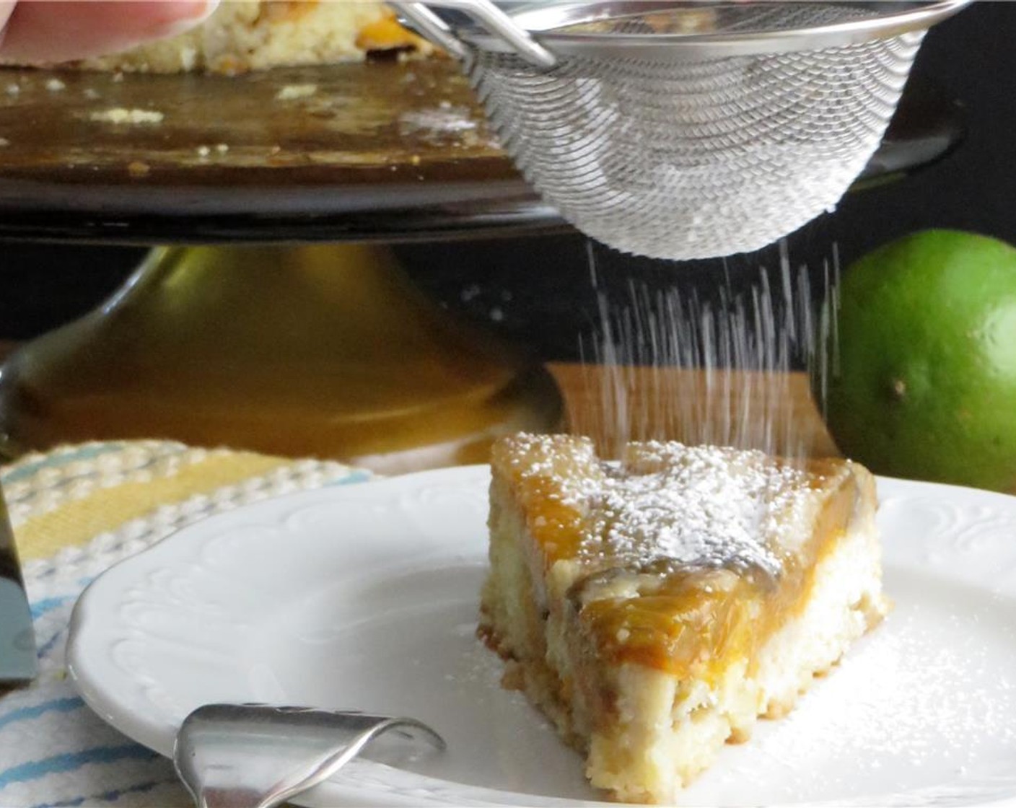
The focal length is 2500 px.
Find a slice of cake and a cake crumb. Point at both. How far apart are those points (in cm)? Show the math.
Slice of cake: pixel (672, 594), depth ≈ 46.2 cm
Cake crumb: pixel (127, 116), depth ≈ 65.3 cm
Gap across the image ≈ 17.1 cm
Depth gap = 65.3 - 46.2 = 19.1 cm
Straight-line distance = sqrt(gap across the image^2 + depth gap^2) = sqrt(17.1^2 + 19.1^2) = 25.6 cm
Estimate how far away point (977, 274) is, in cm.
63.8
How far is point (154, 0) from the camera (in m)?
0.39
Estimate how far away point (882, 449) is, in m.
0.64
